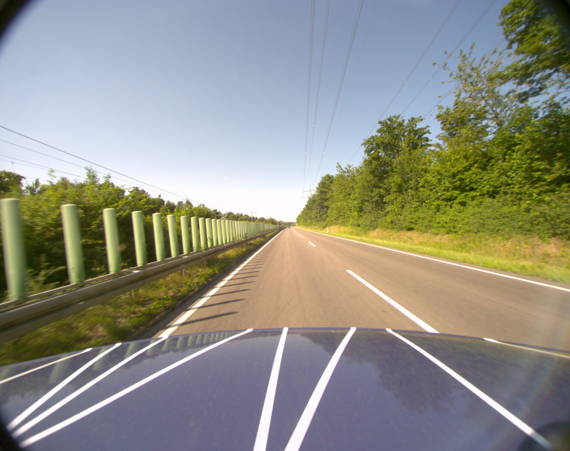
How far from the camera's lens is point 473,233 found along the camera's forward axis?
10480mm

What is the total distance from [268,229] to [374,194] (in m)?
16.8

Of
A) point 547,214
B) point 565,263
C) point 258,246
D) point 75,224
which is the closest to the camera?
point 75,224

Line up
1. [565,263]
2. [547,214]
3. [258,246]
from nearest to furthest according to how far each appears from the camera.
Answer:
[565,263] < [547,214] < [258,246]

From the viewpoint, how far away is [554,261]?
658 centimetres

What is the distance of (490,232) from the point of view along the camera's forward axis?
964cm

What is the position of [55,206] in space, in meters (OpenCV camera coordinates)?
(-5.64, -0.51, 4.89)

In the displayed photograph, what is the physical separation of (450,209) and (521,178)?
160 inches

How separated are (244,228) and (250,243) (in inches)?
103

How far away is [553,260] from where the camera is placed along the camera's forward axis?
6.61 meters

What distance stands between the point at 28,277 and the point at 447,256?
1317 centimetres

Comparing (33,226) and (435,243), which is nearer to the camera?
(33,226)

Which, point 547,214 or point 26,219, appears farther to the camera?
point 547,214

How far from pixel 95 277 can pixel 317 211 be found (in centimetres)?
5307

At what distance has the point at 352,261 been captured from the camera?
8.76m

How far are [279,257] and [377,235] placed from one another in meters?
13.9

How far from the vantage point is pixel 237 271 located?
7.67m

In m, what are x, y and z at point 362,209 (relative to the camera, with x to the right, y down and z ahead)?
(10.71, -2.49, 27.88)

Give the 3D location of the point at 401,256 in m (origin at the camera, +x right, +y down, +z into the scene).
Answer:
(5.48, 1.38, 9.53)

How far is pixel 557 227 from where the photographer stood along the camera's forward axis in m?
7.14

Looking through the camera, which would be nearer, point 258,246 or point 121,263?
point 121,263

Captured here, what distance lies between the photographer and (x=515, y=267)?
6491 mm

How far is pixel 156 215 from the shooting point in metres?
9.60
